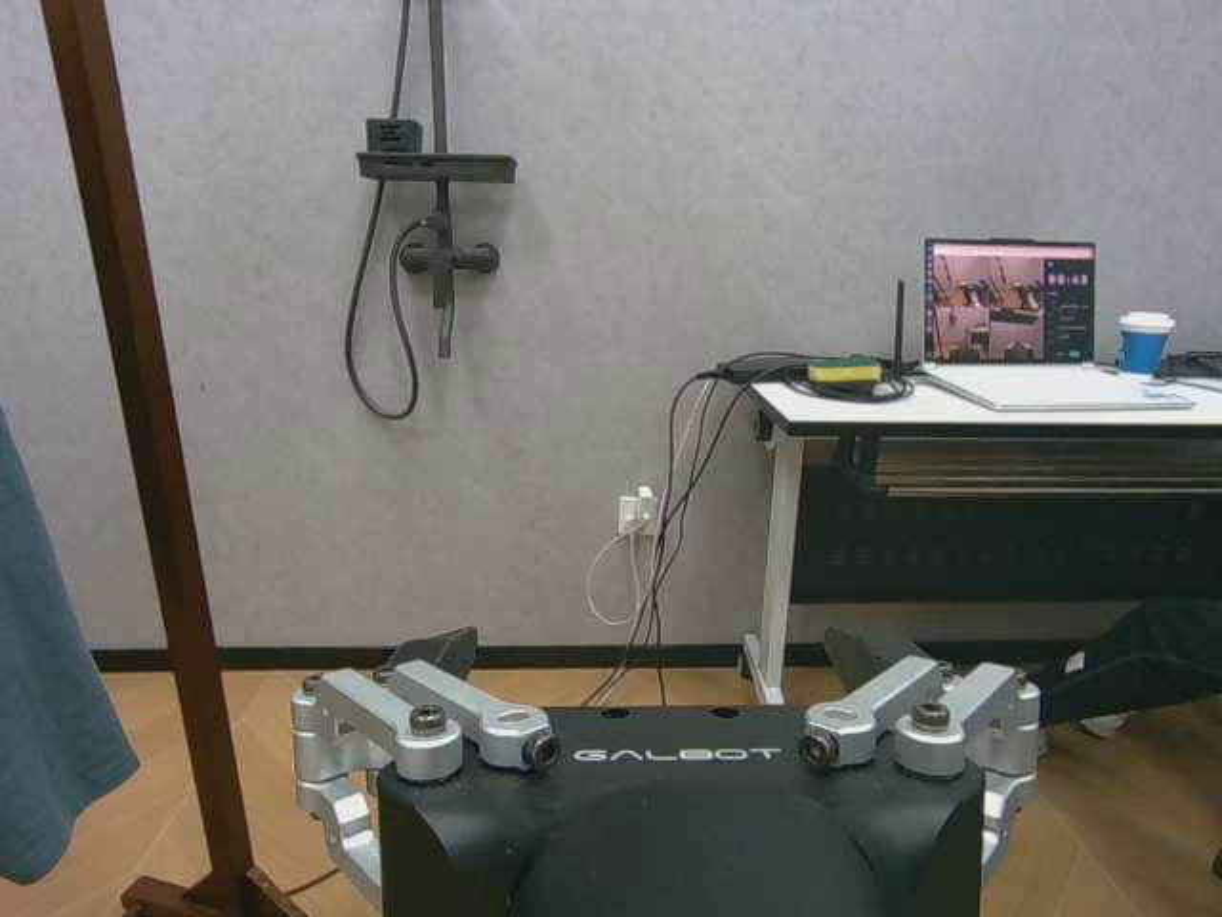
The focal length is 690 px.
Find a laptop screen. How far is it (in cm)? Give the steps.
Pixel: (1009, 300)
Edge pixels: (1011, 241), (1011, 363)
Apparent size = 363 - 241 = 122 px
Physical size ≈ 21.9 cm
Distance = focal length · physical size / apparent size = 690 · 21.9 / 122 = 123.9 cm
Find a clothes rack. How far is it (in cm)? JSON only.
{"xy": [144, 459], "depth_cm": 75.4}
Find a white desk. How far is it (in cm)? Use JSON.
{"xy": [869, 411], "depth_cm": 103.9}
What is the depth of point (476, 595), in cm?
155.4
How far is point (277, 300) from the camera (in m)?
1.340
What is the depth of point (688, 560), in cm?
154.6
